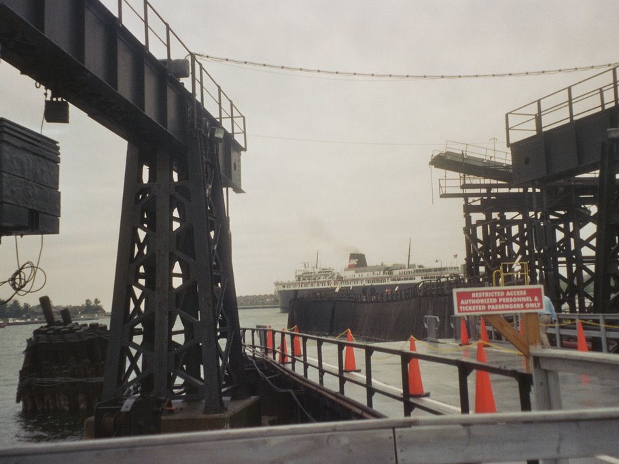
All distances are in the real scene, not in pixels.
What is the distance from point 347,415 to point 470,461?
21.6 ft

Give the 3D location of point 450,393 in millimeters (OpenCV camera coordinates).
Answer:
(2605, 2982, 10543)

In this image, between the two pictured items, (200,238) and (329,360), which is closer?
(200,238)

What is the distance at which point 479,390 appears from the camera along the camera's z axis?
6.91m

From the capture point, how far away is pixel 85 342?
2641cm

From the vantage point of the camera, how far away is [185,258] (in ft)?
34.5

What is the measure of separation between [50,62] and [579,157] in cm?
1683

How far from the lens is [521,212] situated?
3263cm

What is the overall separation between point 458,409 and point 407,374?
2.03m

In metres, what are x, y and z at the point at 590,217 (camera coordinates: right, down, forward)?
(12.66, -0.64, 25.57)

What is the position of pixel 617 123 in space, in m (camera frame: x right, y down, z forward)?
(9.17, -3.24, 16.93)

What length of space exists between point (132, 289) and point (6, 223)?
7264 millimetres

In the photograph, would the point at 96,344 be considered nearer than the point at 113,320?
No

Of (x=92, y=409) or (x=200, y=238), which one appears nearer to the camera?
(x=200, y=238)

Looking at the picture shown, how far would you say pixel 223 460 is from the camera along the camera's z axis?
7.60ft

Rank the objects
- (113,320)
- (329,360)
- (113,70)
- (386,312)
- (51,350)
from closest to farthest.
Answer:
(113,70) < (113,320) < (329,360) < (51,350) < (386,312)

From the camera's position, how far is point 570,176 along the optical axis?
20.2 metres

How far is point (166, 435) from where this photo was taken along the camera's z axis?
2313mm

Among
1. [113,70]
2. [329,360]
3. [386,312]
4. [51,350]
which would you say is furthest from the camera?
[386,312]

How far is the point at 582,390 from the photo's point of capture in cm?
1048

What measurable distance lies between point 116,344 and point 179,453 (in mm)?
8846

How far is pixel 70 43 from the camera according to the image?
7917 millimetres

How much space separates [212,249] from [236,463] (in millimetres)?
9647
